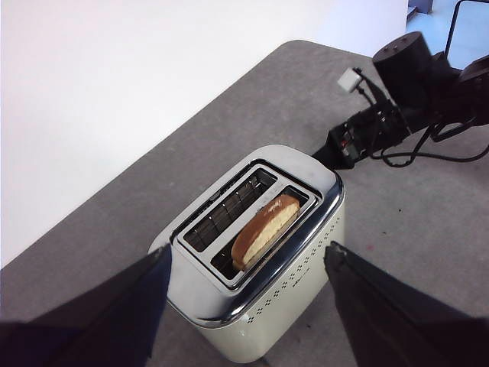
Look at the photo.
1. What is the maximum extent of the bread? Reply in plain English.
10.1 centimeters end to end.
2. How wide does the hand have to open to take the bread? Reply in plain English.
My estimate is 3.4 centimeters.
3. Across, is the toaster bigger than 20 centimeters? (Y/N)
Y.
